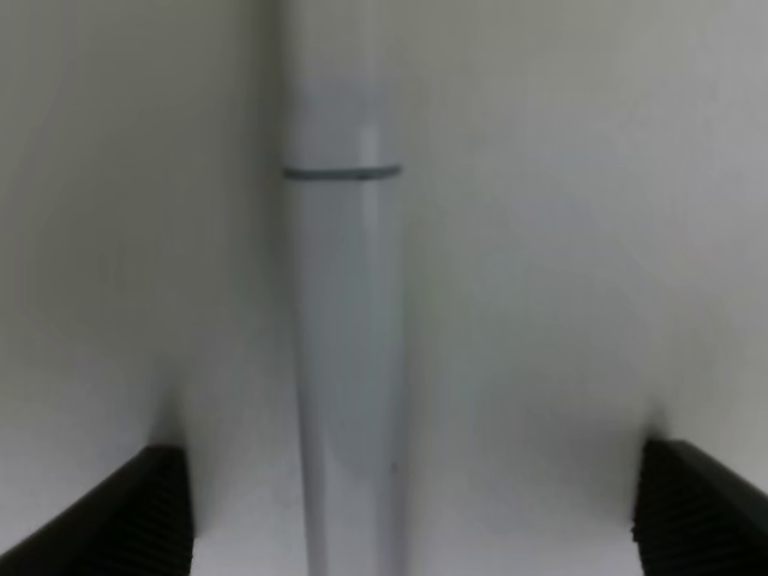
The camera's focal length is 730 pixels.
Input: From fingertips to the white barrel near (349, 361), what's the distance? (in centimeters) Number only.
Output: 3
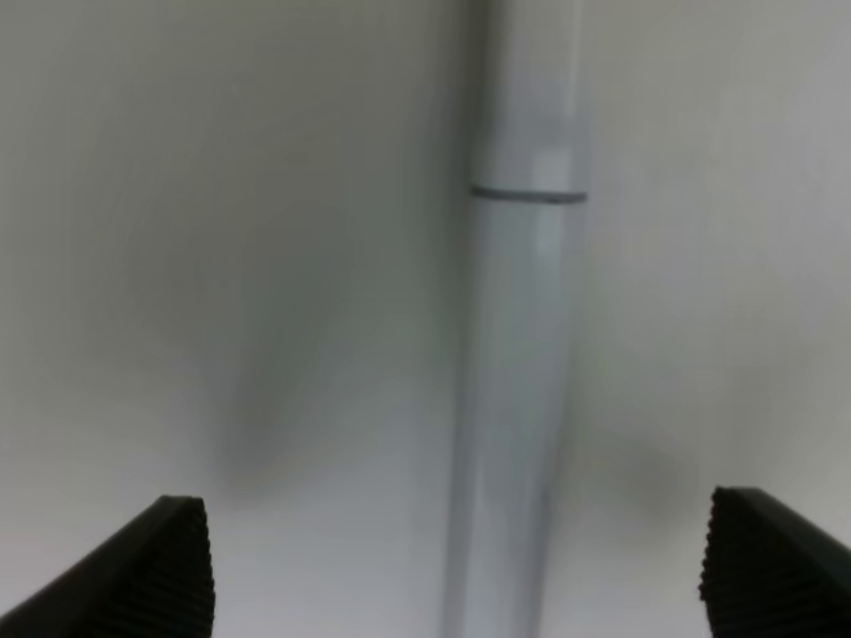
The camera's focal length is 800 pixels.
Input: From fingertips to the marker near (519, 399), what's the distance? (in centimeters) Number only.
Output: 2
